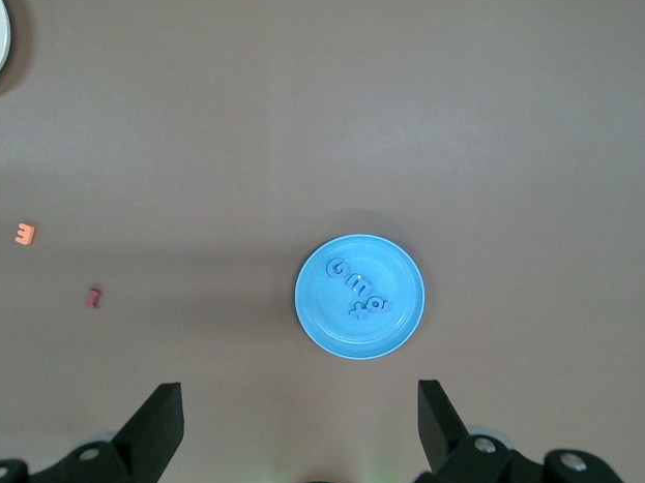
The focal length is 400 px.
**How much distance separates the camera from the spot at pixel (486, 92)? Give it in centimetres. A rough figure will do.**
58

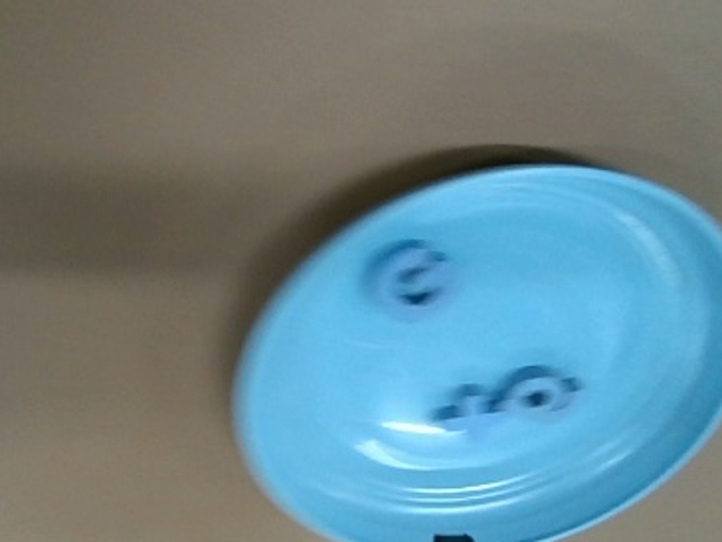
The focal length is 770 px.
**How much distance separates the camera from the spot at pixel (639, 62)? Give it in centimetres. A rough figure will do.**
27

